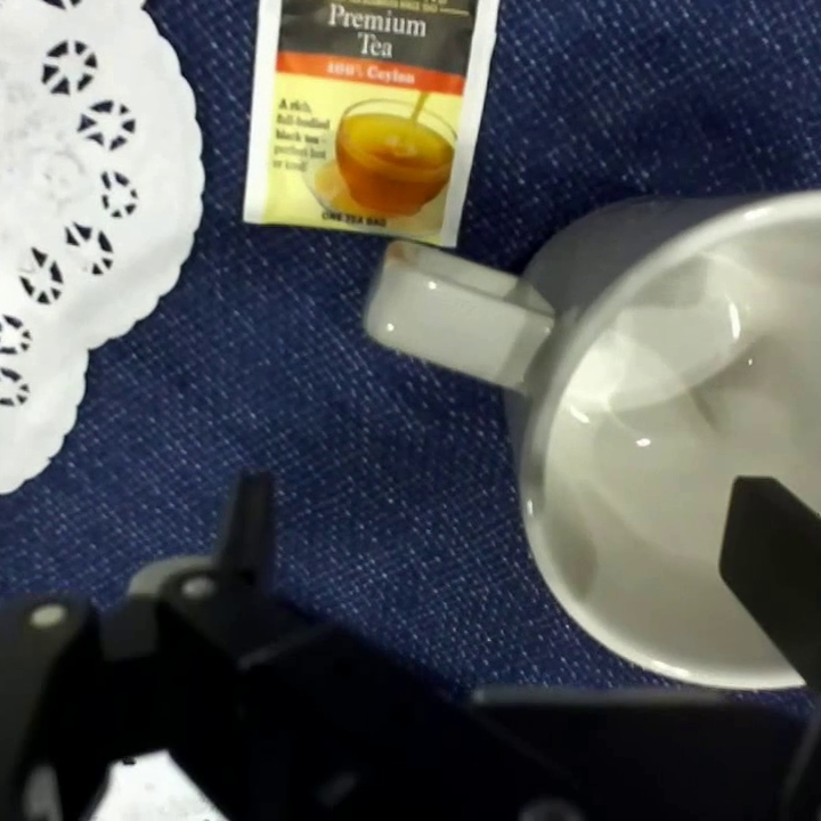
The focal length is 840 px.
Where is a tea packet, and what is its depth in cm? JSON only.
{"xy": [371, 64], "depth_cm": 20.8}
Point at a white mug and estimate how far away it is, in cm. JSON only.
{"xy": [796, 338], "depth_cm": 20.4}
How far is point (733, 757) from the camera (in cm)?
8.7
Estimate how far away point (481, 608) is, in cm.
26.3
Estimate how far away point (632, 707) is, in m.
0.095
